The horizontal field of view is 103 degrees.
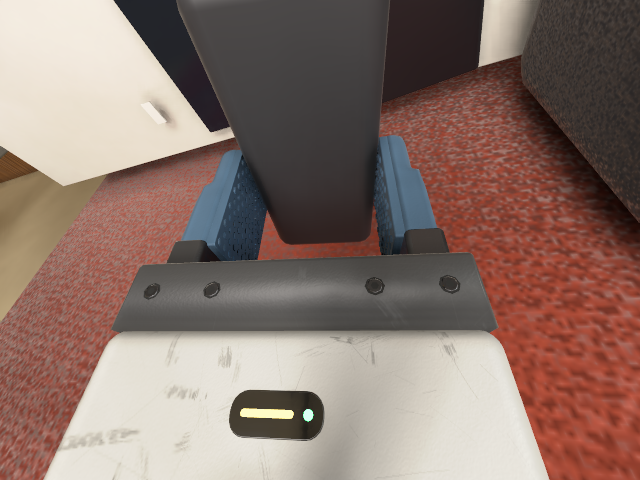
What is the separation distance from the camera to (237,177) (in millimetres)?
107

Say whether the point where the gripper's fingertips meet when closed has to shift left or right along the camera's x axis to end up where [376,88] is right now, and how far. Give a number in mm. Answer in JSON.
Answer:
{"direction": "right", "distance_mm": 21}

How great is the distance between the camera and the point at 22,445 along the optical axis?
0.361 meters

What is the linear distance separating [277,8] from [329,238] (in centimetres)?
10.9

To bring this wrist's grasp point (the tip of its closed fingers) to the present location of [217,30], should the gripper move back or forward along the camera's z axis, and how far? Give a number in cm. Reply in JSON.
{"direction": "back", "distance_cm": 5.6}

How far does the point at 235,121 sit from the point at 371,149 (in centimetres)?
5.4

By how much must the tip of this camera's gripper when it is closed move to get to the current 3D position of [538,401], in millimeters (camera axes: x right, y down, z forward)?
(197, 176, 99)

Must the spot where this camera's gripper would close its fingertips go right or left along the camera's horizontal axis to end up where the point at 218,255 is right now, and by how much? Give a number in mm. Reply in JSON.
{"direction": "left", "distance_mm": 35}

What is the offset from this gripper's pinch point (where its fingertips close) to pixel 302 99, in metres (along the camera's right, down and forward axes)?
(-0.004, -0.015, -0.041)

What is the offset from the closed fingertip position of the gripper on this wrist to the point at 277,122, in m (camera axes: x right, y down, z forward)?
(-0.013, -0.011, -0.033)

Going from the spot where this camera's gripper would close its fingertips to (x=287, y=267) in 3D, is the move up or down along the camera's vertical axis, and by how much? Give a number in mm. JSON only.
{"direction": "down", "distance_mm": 40}

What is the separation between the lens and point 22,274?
99.1 cm

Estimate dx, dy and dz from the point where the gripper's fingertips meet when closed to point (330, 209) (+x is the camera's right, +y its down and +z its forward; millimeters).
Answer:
(8, 16, 6)

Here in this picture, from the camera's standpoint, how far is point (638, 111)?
0.218 m

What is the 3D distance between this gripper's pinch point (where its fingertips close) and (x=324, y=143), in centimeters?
2.8

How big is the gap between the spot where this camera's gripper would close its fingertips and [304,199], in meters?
0.013

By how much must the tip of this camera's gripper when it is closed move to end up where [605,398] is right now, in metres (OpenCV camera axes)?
(0.244, 0.167, 0.088)

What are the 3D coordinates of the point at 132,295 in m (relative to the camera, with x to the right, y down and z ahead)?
(-0.052, 0.015, 0.071)

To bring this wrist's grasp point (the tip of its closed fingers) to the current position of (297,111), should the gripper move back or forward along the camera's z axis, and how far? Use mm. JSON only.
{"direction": "back", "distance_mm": 37}

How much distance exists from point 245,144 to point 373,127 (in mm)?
51
